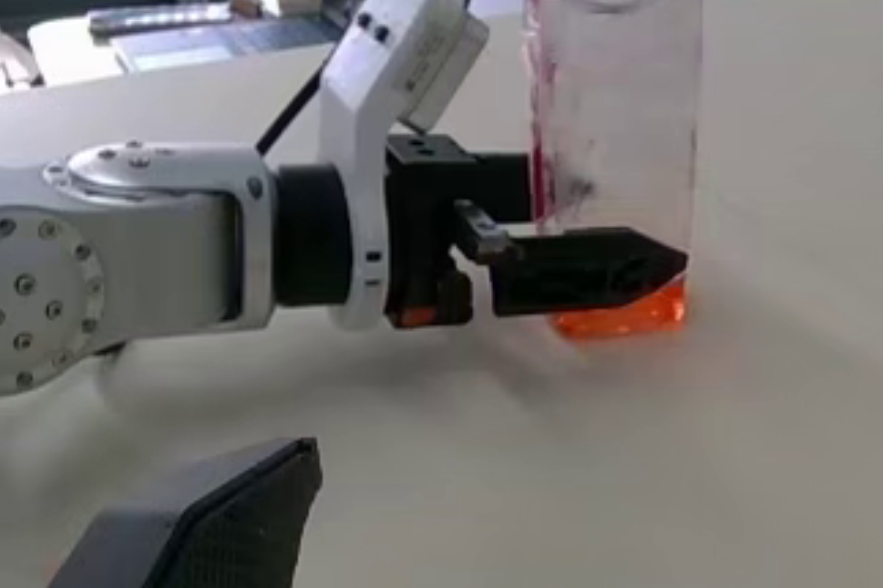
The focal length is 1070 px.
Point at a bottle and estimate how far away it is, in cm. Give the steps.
Pixel: (616, 12)
Endpoints: (531, 65), (698, 65)
Span in the image = 698 − 531 = 167 px
Physical span ≈ 5.9 cm
Distance = focal length × physical span / span in the image = 1070 × 5.9 / 167 = 37.8 cm
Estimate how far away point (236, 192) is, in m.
0.34
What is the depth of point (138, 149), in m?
0.34
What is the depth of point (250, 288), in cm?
34.7
